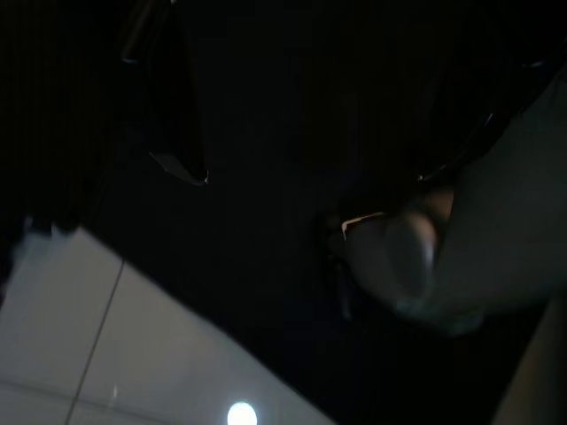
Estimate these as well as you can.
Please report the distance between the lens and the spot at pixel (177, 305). approximately 581 millimeters
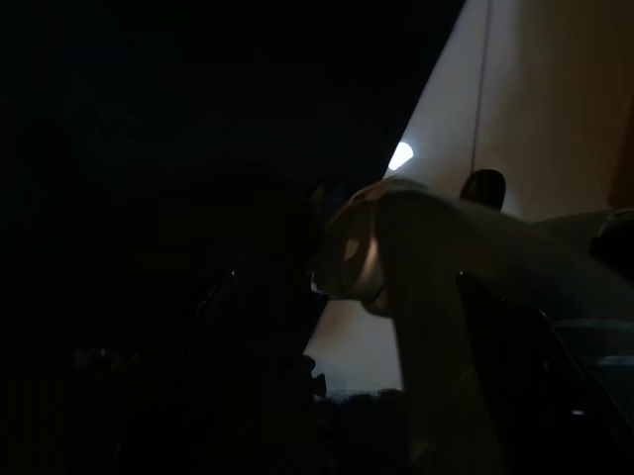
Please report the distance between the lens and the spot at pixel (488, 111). approximately 590 millimeters
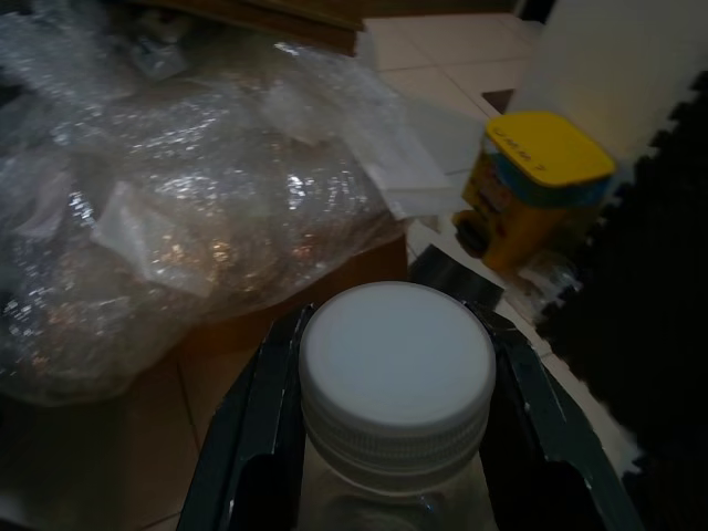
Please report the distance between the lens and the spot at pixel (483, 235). approximately 985 millimeters
